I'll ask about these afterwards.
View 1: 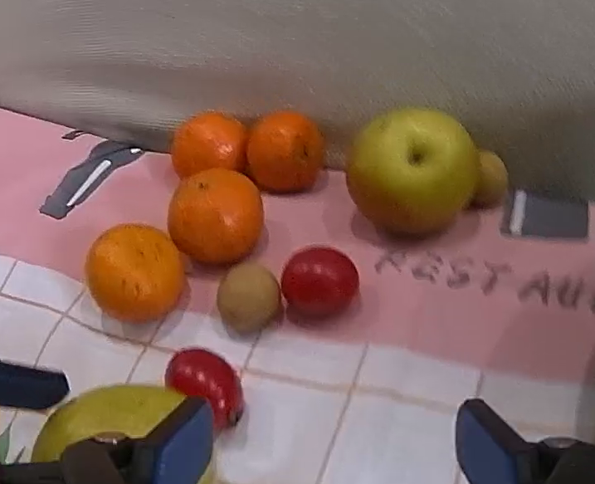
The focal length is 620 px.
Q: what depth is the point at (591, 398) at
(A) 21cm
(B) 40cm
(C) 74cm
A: (A)
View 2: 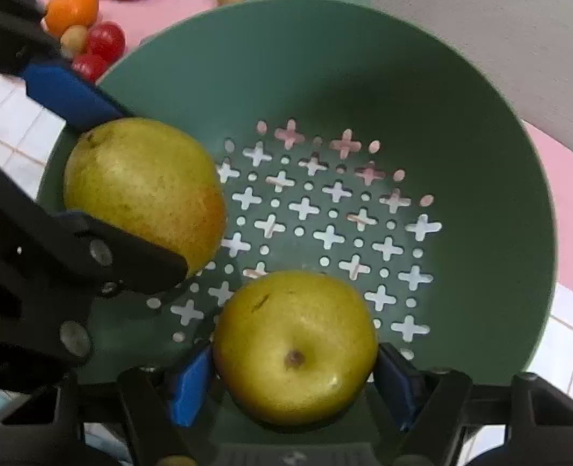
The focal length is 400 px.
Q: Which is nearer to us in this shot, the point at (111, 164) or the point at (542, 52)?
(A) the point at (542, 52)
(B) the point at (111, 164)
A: (B)
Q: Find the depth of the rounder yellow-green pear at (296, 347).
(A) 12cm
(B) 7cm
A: (A)
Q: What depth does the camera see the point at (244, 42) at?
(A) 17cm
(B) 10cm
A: (A)
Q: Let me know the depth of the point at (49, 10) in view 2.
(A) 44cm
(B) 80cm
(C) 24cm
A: (C)
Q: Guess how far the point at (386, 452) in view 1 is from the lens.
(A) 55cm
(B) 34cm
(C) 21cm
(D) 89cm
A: (C)
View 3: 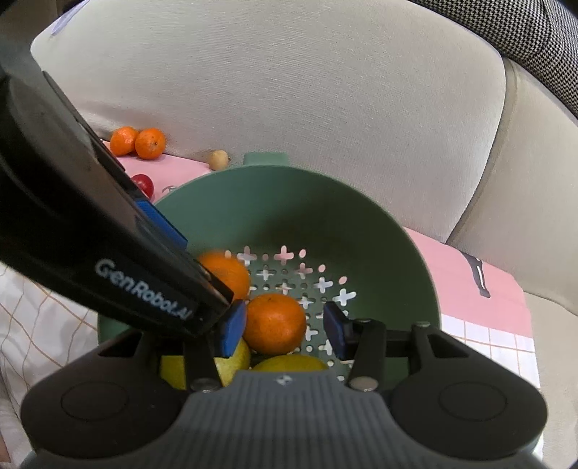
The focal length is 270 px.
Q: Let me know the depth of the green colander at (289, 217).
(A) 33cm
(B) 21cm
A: (B)
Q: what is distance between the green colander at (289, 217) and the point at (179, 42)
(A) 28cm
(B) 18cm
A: (A)
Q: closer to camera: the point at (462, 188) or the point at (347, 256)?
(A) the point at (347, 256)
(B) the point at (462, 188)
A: (A)
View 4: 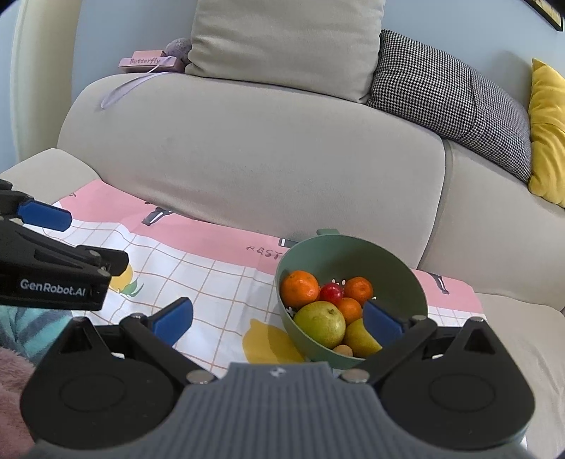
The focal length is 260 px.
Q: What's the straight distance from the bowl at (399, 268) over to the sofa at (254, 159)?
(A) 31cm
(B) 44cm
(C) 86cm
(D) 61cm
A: (A)
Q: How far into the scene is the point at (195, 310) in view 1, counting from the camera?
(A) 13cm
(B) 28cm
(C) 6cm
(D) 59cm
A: (B)
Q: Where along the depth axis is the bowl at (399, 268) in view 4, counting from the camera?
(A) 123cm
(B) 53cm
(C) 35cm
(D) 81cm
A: (C)
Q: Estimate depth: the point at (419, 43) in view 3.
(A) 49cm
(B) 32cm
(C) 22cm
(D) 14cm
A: (C)
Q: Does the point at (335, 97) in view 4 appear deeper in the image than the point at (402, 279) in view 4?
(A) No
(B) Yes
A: (B)
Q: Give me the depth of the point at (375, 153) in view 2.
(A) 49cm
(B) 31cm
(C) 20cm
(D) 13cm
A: (C)
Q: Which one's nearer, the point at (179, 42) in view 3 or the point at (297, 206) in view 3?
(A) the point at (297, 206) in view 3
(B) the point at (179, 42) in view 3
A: (A)
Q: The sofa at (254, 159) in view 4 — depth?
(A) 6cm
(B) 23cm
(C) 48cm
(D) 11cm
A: (C)
